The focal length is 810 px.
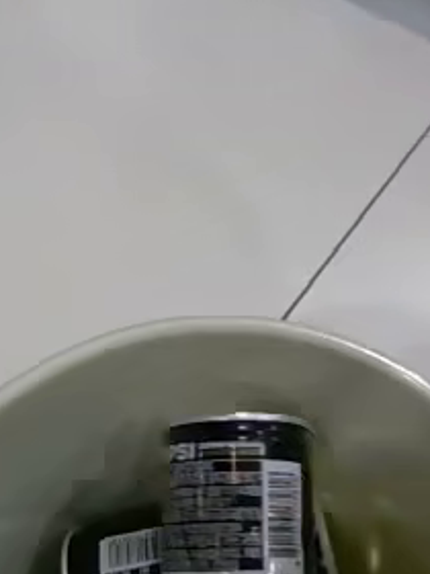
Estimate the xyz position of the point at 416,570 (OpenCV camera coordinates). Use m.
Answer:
(0.079, 0.111, 0.300)

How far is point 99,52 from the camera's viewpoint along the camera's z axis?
0.656m

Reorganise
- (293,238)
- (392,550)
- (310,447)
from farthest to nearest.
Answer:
(293,238), (392,550), (310,447)

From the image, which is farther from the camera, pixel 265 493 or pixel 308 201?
pixel 308 201

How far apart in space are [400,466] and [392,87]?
42.8 centimetres

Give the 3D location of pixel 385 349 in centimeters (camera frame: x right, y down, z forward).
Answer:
(11.1, 4.1, 51.8)

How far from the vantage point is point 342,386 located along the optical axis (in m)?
0.270

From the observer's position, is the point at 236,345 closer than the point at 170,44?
Yes

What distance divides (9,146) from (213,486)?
41.0 cm

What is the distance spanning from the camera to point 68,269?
21.58 inches

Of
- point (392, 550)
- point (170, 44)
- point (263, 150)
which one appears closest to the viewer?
point (392, 550)

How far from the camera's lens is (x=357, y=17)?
68.5cm

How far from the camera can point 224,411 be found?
0.955 ft

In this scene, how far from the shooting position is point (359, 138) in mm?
615

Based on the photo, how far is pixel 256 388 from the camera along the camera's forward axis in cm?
28.1

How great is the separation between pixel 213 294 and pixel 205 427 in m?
0.278

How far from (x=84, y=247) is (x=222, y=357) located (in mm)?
306

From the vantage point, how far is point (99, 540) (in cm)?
31.8

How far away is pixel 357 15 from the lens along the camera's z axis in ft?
2.250

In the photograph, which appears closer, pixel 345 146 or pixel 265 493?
pixel 265 493

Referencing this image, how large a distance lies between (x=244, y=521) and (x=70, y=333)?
0.294 m

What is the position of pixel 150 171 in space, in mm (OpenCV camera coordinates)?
(-45, -80, 595)

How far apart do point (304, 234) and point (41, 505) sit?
1.051 feet
